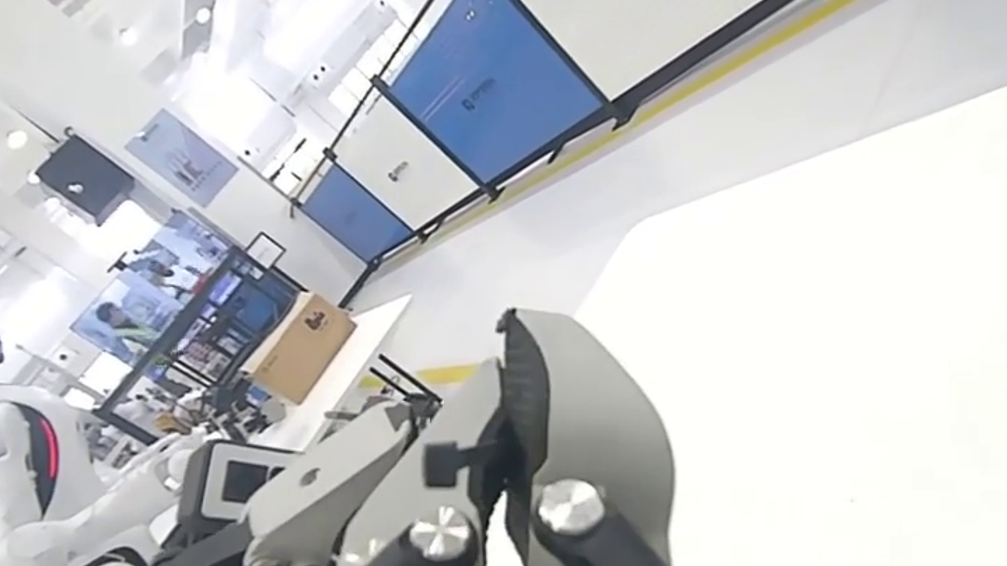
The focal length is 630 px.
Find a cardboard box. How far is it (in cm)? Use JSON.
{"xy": [293, 356], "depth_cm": 179.6}
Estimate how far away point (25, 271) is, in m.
4.519
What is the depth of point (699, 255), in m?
0.578
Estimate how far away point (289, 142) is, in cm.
535.1
